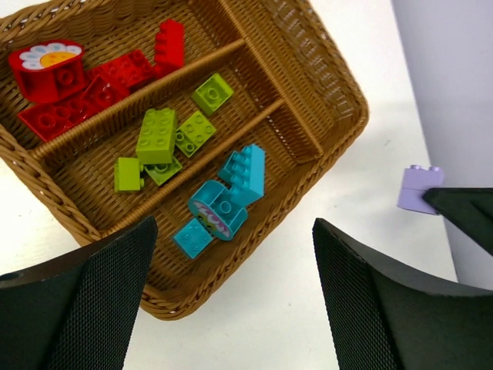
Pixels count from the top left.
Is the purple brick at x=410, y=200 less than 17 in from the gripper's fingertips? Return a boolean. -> True
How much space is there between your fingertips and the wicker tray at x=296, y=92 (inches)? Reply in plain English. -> Close to 13.5 in.
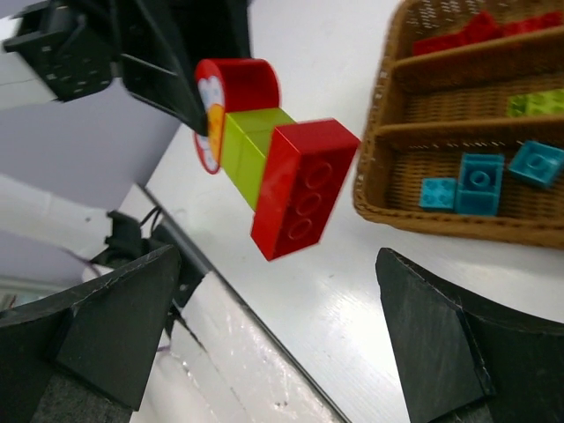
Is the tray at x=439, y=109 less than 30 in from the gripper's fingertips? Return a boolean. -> True
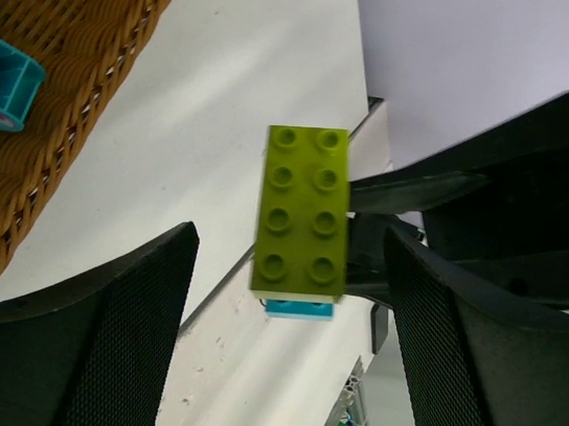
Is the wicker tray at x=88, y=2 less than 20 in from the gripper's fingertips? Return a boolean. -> True
